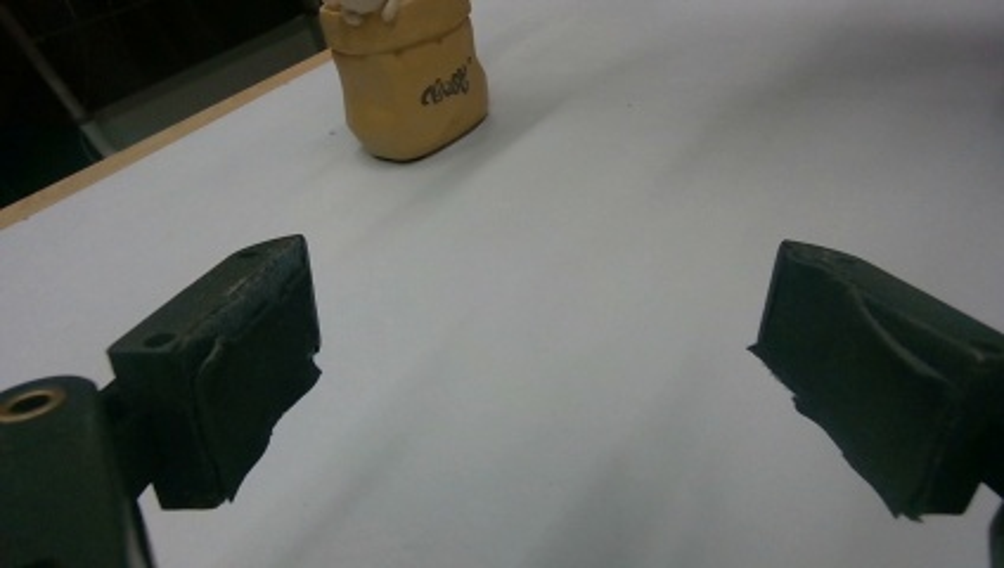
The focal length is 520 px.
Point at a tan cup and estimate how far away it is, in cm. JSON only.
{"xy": [406, 60], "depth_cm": 25.4}
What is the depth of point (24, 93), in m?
1.22
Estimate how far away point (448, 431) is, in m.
0.16
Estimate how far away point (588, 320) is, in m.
0.18
